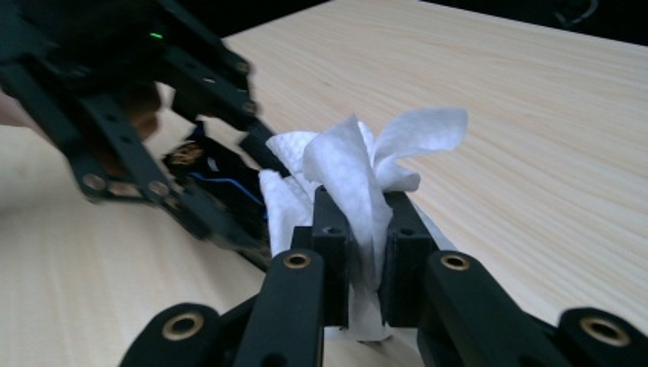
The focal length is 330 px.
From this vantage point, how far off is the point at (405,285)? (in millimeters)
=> 75 mm
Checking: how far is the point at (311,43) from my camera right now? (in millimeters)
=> 428 mm
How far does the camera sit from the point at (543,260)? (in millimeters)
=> 174 mm
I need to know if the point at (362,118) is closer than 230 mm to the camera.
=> No
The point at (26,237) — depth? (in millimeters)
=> 229 mm
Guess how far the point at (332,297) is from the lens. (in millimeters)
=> 77 mm
